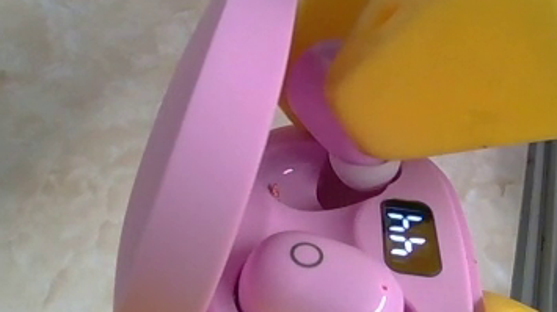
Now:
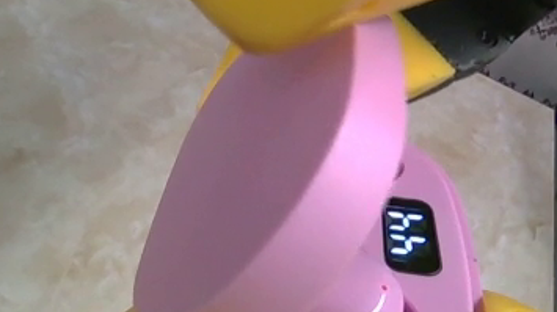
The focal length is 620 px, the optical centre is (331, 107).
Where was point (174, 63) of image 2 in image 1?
[161, 3]
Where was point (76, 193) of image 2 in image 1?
[55, 116]
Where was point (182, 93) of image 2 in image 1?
[167, 31]
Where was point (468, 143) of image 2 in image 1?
hidden
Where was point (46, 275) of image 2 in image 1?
[21, 188]
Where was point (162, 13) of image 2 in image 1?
out of view
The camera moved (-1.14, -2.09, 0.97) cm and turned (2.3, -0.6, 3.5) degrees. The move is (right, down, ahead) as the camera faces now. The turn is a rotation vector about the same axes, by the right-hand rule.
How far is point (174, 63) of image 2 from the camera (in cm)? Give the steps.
Match in image 1: (161, 3)
Lens distortion: small
With the camera's turn undone = (161, 3) rotated by (-2.3, 0.6, -3.5) degrees = (164, 39)
Shift in y = 39 - 63 = -24 px
Pixels from centre = 39 - 107 = -68 px
Depth = (focal length × move down - pixels from centre × move ahead) / shift = (620 × (-2.09) - (-68) × 0.97) / (-24) = (-1295.8 - (-65.96)) / (-24) = -1229.84 / (-24) = 51.2 cm
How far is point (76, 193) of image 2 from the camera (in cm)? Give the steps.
Match in image 1: (55, 116)
Lens distortion: small
With the camera's turn undone = (55, 116) rotated by (-2.3, 0.6, -3.5) degrees = (64, 157)
Shift in y = 157 - 193 = -36 px
Pixels from centre = 157 - 107 = 50 px
Depth = (focal length × move down - pixels from centre × move ahead) / shift = (620 × (-2.09) - 50 × 0.97) / (-36) = (-1295.8 - 48.5) / (-36) = -1344.3 / (-36) = 37.3 cm
